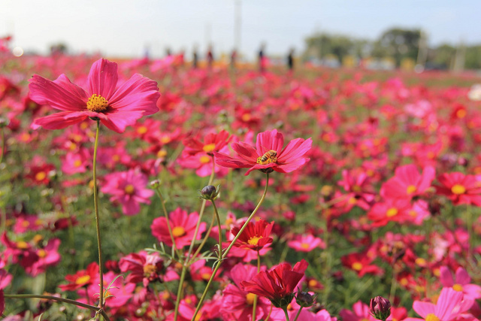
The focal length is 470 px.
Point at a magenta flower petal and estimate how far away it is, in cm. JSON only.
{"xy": [56, 93], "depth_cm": 27.4}
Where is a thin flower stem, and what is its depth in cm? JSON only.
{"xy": [96, 214], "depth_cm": 23.7}
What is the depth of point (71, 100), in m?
0.28
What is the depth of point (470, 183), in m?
0.42
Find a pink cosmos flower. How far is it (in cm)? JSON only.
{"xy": [95, 98], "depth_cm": 28.4}
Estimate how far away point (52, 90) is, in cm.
27.2
